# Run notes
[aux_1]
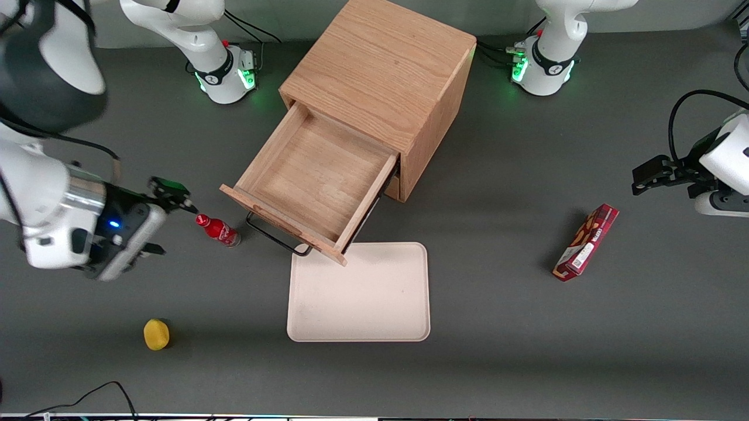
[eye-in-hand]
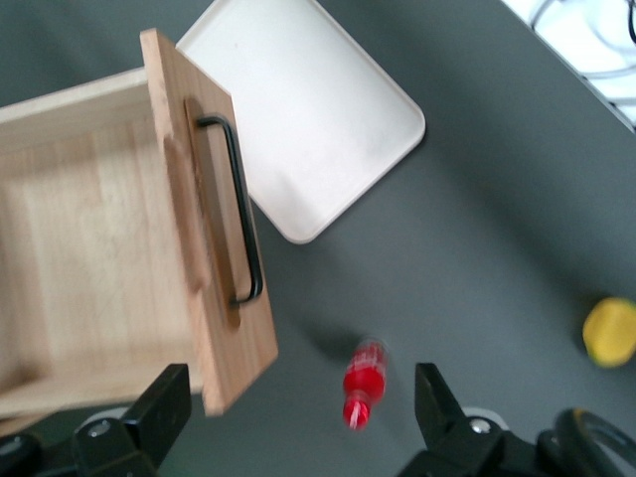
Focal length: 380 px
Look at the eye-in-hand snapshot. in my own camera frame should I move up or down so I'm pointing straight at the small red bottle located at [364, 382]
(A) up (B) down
(B) down
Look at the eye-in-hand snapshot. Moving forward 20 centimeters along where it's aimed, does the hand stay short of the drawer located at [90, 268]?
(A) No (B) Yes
(B) Yes
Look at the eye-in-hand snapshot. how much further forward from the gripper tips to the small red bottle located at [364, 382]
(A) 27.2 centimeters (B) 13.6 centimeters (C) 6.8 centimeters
(A) 27.2 centimeters
